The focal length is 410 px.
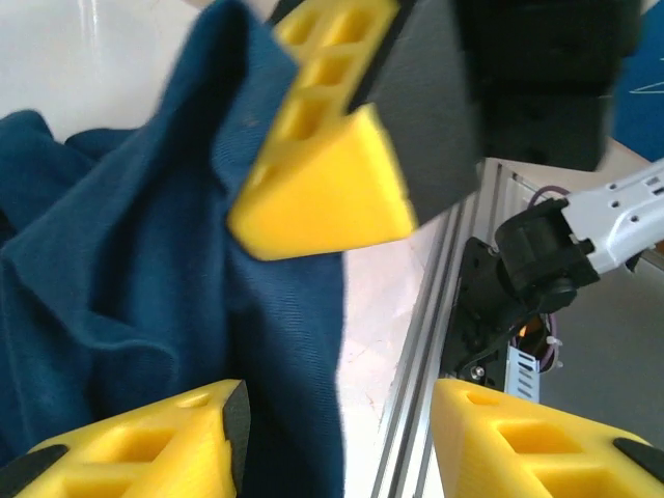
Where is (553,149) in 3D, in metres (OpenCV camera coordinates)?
(0.062, -0.028, 0.113)

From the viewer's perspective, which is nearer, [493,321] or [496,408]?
[496,408]

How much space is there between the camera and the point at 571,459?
5.9 cm

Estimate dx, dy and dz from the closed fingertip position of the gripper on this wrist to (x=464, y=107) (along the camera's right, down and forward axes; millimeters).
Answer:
(30, -68, 3)

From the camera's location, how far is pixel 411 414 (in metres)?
0.36

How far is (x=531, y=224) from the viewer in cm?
36.6

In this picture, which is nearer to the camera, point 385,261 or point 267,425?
point 267,425

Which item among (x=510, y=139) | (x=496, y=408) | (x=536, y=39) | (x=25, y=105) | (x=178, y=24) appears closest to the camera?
(x=496, y=408)

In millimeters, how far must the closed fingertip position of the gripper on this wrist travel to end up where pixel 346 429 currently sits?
269

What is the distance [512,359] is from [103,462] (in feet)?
1.51

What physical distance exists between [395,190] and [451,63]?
0.102 ft

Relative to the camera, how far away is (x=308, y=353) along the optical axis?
0.09 meters

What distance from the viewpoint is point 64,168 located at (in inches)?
13.22

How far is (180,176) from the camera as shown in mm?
87

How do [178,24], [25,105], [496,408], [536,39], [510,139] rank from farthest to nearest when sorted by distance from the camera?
[178,24] > [25,105] > [510,139] > [536,39] > [496,408]

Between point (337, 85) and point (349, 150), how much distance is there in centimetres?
1.6

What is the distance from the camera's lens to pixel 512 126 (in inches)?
4.56

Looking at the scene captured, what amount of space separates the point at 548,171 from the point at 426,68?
667 mm

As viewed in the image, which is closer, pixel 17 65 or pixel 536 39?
pixel 536 39

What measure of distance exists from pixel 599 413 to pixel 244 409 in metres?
0.50

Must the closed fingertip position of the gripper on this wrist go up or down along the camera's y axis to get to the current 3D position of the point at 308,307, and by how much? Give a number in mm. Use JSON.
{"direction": "up", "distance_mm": 21}

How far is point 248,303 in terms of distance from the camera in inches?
3.57

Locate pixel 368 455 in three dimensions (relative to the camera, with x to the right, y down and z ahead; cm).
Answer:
(2.9, 16.9, 33.0)

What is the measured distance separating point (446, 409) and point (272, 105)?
0.235 ft

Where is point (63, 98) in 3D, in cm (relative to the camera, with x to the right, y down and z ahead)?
(-27.8, -15.6, 41.8)

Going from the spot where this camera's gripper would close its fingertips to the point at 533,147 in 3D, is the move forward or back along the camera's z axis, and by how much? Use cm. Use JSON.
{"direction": "forward", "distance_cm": 2.3}

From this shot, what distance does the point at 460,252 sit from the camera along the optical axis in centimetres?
51.3
